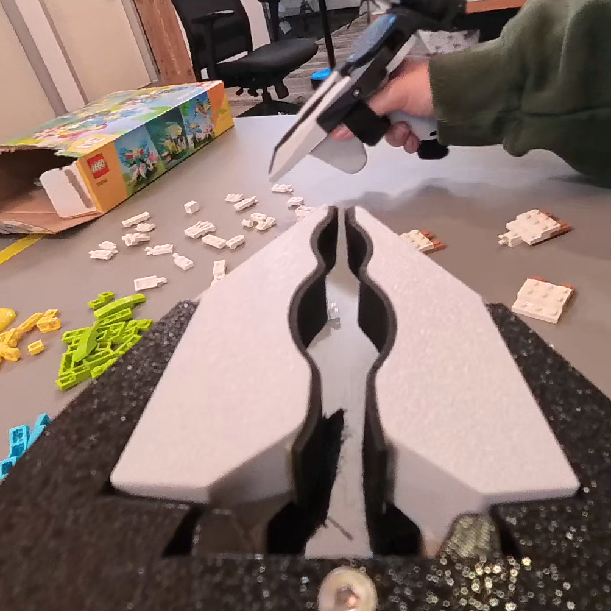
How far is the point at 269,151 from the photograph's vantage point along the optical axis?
1.821 feet

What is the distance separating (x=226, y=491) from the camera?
0.223 ft

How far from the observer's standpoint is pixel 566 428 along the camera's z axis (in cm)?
7.1

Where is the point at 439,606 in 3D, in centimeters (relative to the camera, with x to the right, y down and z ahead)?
(1.4, 3.0, 5.2)

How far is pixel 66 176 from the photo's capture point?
46.9 centimetres

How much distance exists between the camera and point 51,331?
34.9 cm

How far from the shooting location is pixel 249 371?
0.273 ft

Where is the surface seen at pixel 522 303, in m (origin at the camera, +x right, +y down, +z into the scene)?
(0.118, -0.003, 0.259)

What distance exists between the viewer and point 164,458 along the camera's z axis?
0.234 feet

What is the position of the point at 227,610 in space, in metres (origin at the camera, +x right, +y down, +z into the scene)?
(-0.007, 0.030, 0.053)

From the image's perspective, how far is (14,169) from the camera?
1.855 ft

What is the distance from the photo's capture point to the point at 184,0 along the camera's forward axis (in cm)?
235.8

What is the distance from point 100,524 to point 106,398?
2.1 cm
